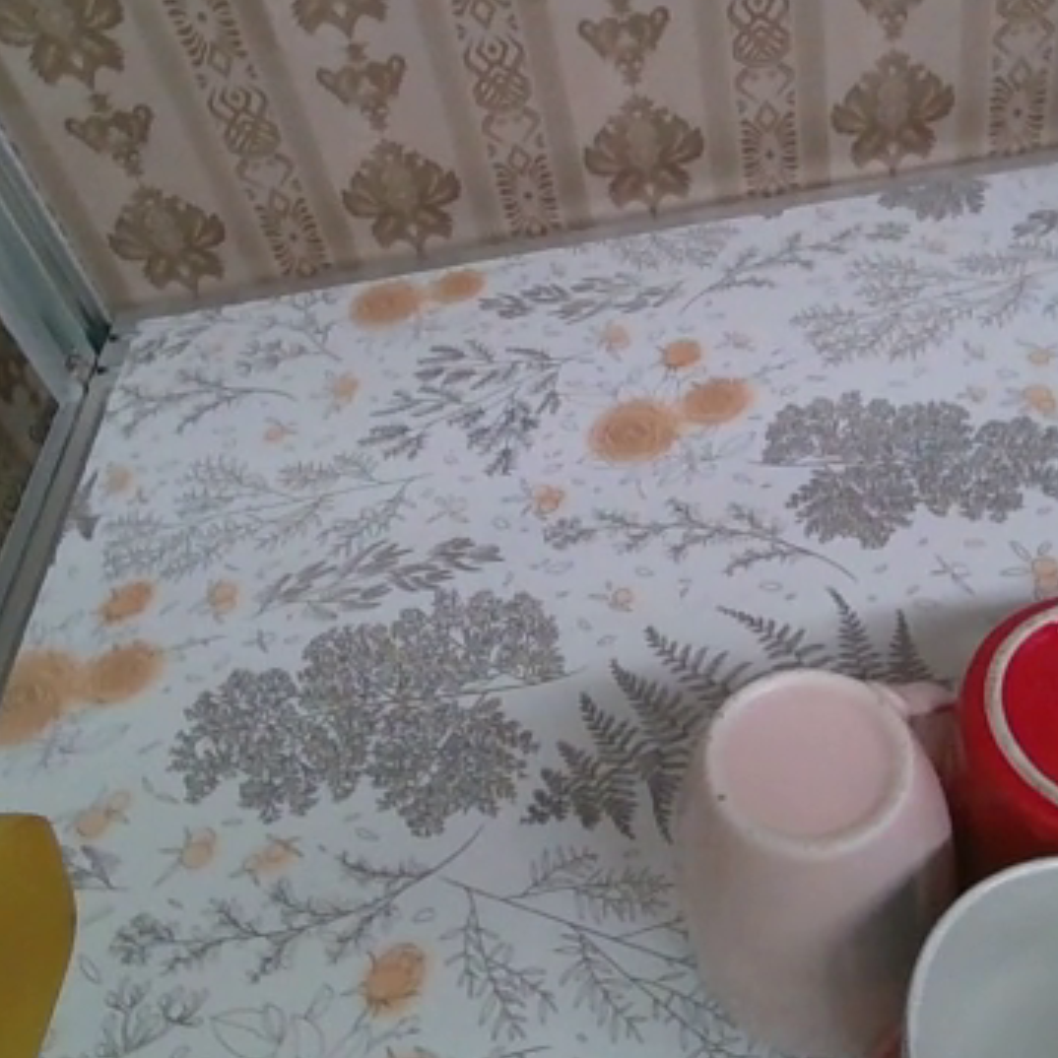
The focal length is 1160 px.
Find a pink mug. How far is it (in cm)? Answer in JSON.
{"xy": [814, 808], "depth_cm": 27.9}
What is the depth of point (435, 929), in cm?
37.8
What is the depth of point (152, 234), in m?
0.671
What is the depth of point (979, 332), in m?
0.538
